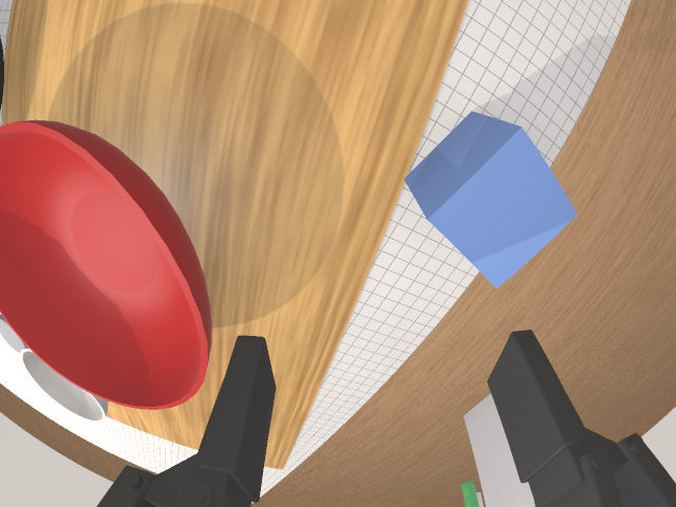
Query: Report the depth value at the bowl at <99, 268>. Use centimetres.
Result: 15 centimetres
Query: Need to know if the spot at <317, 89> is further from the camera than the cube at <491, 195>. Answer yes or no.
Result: yes
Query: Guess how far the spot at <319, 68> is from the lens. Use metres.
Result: 0.11 metres
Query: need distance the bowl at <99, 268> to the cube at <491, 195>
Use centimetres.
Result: 20 centimetres
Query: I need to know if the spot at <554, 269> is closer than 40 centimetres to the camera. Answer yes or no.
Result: no
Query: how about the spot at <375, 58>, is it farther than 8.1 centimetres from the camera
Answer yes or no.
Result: yes
